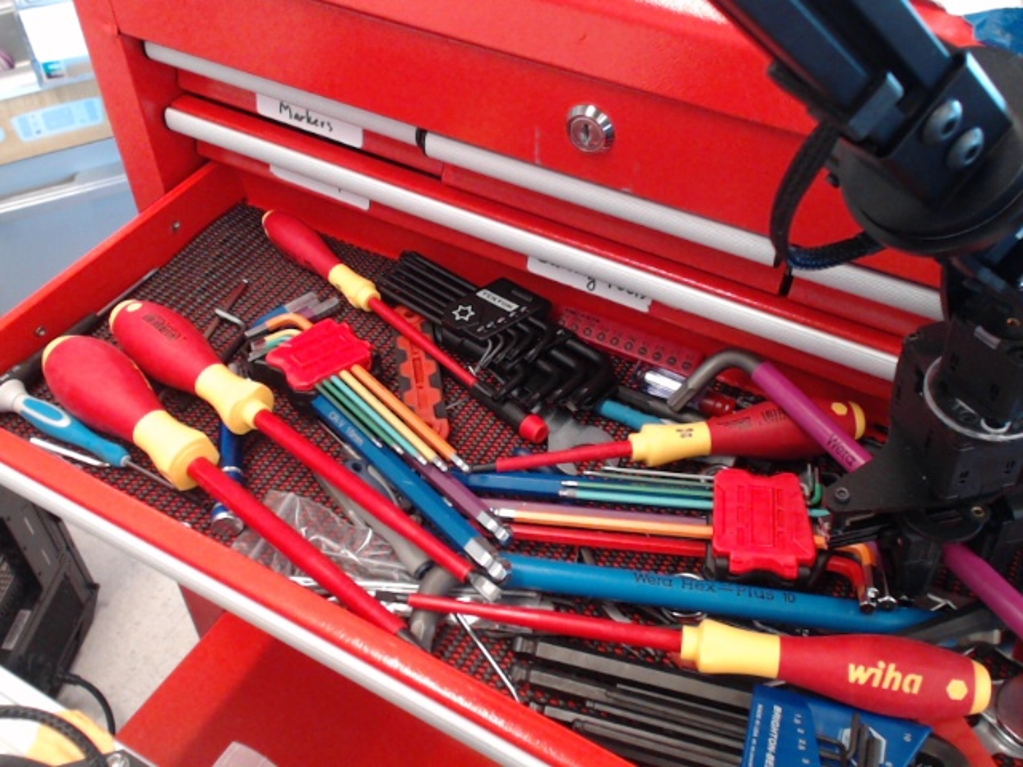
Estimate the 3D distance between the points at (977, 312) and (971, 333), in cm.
0.7
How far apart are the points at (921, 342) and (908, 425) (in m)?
0.04
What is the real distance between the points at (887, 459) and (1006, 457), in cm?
4.2
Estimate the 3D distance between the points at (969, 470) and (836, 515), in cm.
4.7
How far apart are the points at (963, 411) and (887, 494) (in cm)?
4.9
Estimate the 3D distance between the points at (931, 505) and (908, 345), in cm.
5.8
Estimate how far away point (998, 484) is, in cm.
34.5
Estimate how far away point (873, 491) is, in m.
0.35
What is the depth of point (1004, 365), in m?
0.29
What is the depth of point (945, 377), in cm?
32.1
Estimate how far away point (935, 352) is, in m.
0.34
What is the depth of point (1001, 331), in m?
0.29
